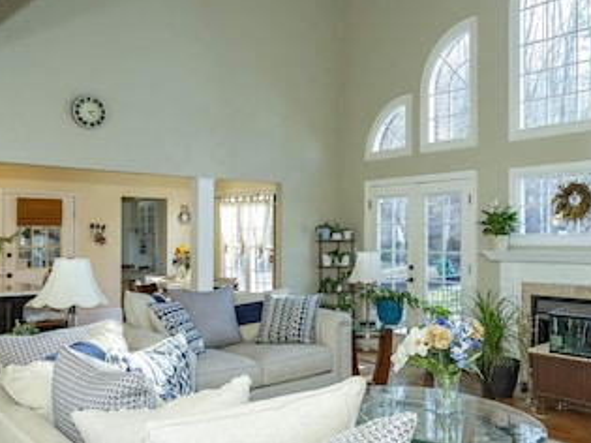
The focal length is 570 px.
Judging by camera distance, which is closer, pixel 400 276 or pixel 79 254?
pixel 400 276

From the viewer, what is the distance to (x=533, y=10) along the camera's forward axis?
5.22m

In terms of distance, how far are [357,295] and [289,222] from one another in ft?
4.00

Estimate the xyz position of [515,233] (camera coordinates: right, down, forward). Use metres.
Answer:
(2.11, 0.12, 5.16)

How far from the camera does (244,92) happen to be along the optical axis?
654 centimetres

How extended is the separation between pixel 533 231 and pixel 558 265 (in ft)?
1.54

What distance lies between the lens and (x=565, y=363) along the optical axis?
399 centimetres

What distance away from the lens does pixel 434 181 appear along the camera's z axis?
5968 millimetres

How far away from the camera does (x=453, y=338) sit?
273cm

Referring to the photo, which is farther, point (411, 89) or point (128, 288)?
point (128, 288)

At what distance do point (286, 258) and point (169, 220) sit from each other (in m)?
4.63

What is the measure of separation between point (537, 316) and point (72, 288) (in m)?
3.76

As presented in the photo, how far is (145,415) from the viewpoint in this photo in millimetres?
1670

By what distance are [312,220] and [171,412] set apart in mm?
5415

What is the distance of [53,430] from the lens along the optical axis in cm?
200

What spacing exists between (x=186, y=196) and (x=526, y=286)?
7277 millimetres

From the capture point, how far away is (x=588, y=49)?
4.73m

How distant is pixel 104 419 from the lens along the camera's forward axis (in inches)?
63.9

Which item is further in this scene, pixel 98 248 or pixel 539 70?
pixel 98 248

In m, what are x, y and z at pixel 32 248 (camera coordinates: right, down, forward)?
(-3.86, 0.43, 9.32)

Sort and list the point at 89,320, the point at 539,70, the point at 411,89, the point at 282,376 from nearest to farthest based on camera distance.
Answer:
the point at 282,376 → the point at 539,70 → the point at 411,89 → the point at 89,320

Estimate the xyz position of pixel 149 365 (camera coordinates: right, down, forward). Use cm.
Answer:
(-59, 60, 248)

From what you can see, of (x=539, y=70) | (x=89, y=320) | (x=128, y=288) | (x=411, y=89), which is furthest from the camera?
(x=128, y=288)
